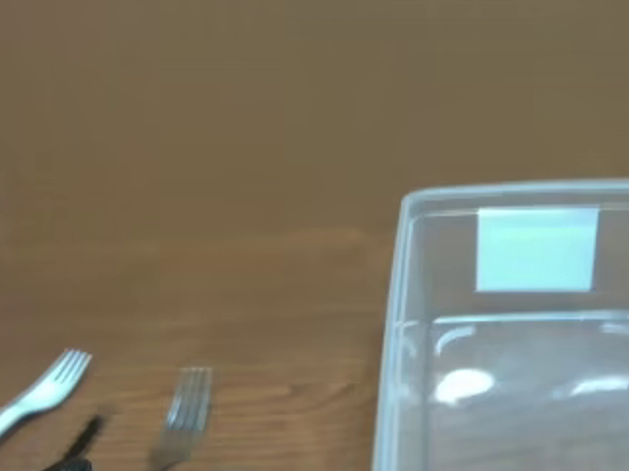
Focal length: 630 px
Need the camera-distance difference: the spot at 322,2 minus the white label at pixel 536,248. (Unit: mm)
131 mm
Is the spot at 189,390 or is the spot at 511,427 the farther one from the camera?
the spot at 189,390
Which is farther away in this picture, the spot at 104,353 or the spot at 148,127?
the spot at 148,127
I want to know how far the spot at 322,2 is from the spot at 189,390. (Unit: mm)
334 mm
